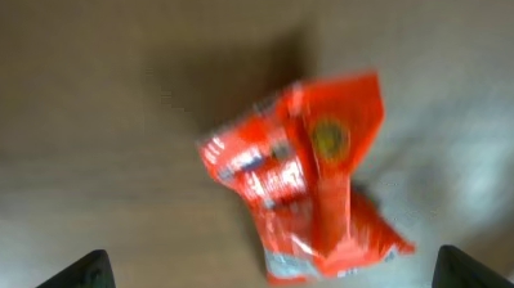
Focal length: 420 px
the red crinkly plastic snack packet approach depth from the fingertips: 12.3 centimeters
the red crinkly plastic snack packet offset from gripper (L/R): 0.5 centimeters to the right
